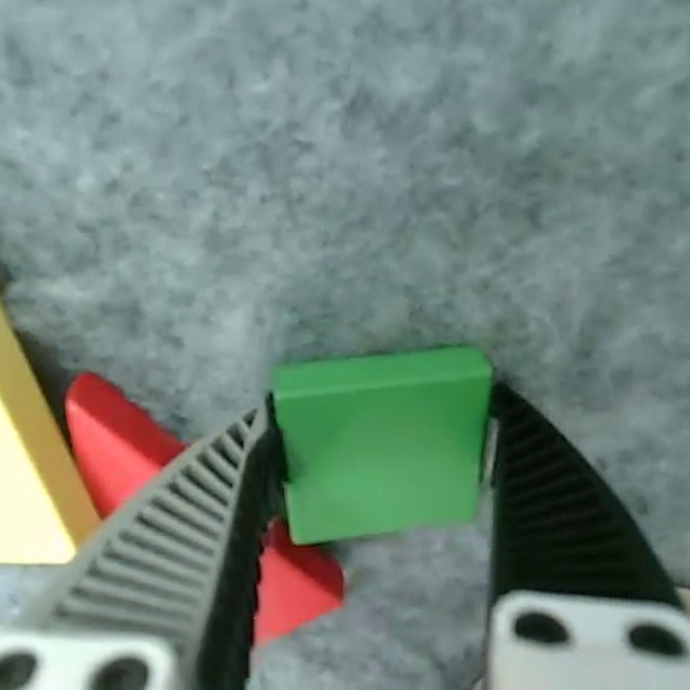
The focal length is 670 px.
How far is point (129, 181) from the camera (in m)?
0.09
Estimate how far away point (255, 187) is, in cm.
9.3
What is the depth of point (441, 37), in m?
0.08
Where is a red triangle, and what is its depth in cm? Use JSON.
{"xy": [128, 444], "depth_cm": 11.6}
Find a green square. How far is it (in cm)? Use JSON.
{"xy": [382, 439], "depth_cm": 11.2}
